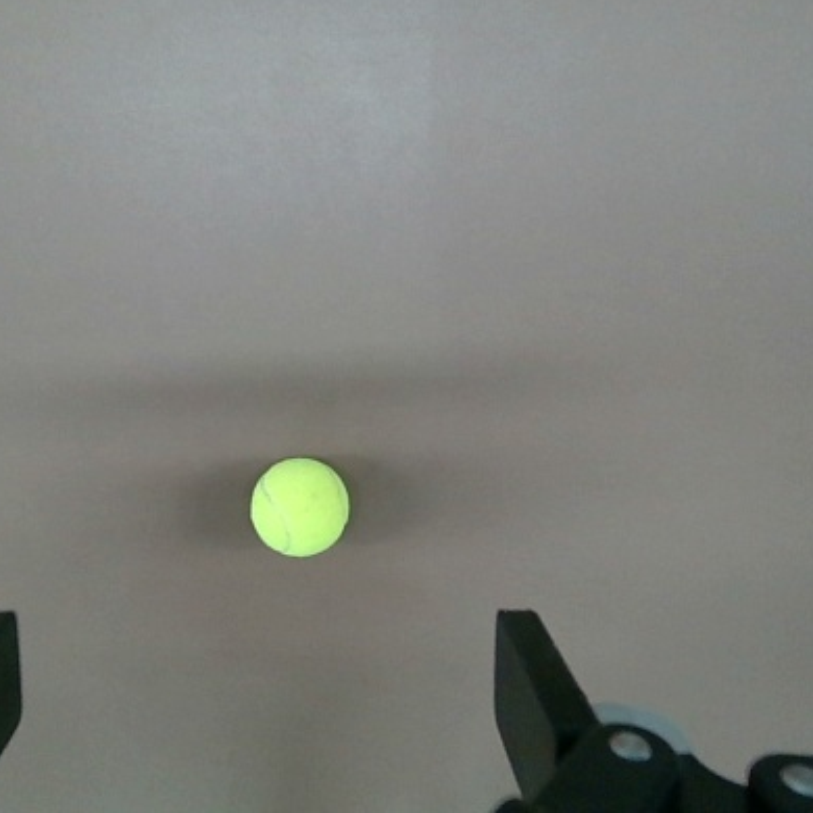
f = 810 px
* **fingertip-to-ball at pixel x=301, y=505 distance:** 0.35 m
